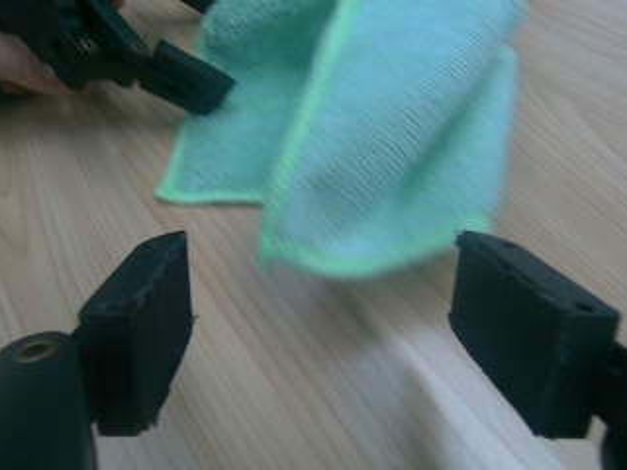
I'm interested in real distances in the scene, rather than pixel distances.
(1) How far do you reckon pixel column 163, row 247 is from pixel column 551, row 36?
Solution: 23.2 cm
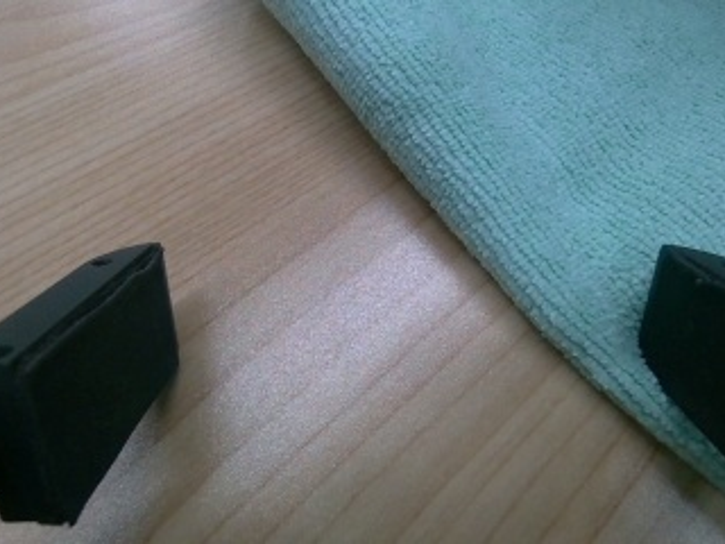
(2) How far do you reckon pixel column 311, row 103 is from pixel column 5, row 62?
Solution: 8.0 cm
